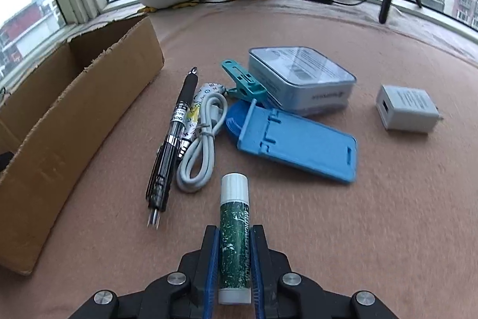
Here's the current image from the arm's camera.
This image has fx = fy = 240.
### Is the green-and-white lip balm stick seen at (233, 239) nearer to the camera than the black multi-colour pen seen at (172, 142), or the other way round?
green-and-white lip balm stick

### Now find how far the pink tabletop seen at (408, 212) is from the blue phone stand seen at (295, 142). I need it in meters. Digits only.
0.09

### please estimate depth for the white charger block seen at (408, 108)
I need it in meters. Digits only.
0.14

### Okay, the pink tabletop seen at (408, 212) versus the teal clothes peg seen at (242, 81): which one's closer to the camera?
pink tabletop

